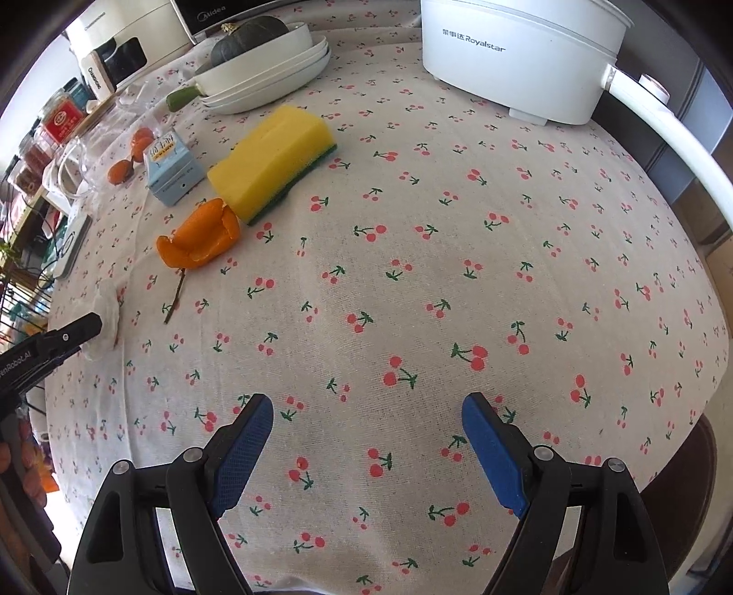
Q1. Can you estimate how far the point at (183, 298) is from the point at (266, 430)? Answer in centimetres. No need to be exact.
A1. Just about 12 cm.

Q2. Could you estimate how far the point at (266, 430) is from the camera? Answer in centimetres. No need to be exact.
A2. The depth is 11 cm.

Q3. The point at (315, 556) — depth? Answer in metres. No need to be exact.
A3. 0.11 m, roughly.

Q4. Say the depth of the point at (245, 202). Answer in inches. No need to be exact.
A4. Somewhere near 6 in.

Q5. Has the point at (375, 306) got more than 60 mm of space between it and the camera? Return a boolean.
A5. true

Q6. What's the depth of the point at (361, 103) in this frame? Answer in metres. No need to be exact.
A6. The point at (361, 103) sits about 0.21 m away.

